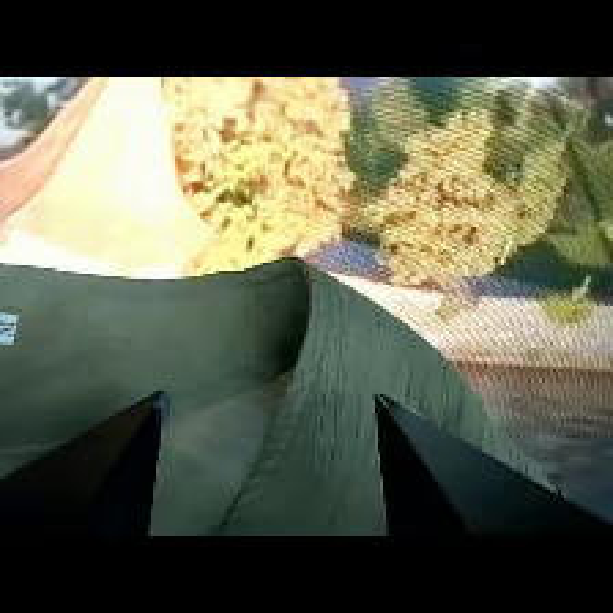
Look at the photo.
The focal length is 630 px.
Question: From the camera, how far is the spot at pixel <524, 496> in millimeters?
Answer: 80 mm.

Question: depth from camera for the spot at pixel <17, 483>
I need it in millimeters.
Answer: Approximately 81 mm.

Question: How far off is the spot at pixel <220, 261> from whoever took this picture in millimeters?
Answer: The camera is 214 mm from the spot at pixel <220, 261>.

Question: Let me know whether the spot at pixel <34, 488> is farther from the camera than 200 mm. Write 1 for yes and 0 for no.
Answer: 0

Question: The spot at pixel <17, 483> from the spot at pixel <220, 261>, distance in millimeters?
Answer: Roughly 142 mm.

